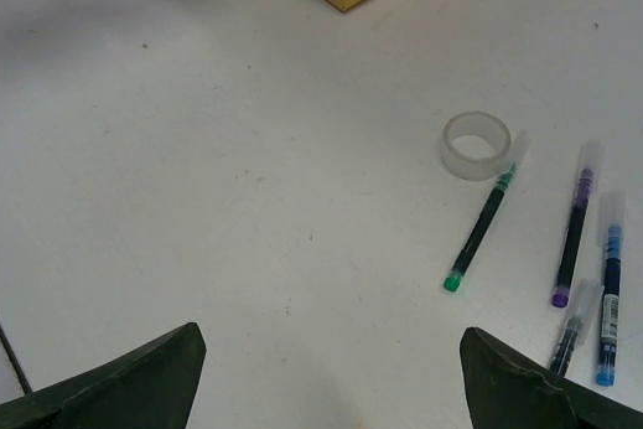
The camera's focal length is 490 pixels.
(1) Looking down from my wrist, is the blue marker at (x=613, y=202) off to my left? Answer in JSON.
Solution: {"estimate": false}
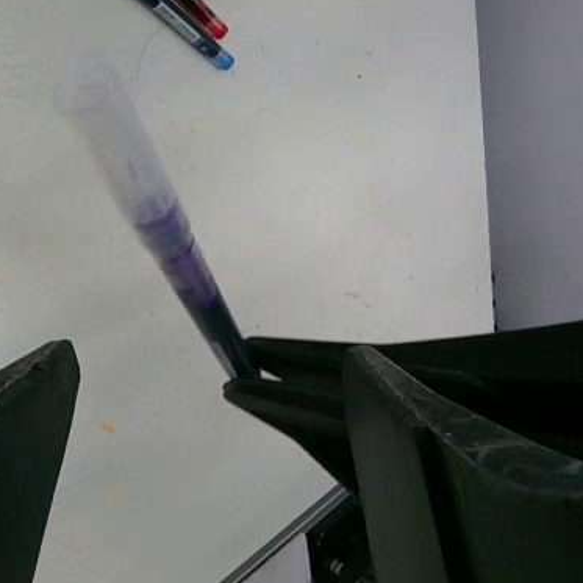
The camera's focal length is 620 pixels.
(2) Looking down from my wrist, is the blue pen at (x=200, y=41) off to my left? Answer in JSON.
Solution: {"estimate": true}
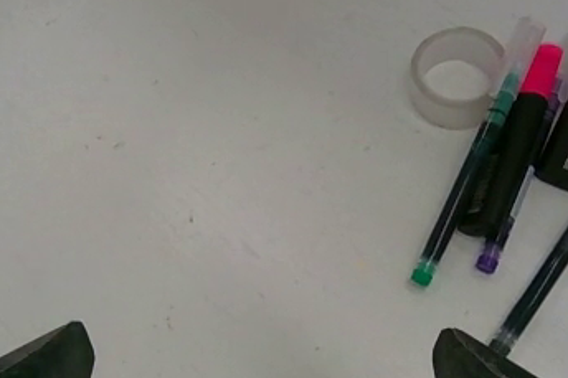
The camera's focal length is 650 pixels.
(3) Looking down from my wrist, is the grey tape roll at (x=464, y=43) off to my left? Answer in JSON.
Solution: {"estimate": false}
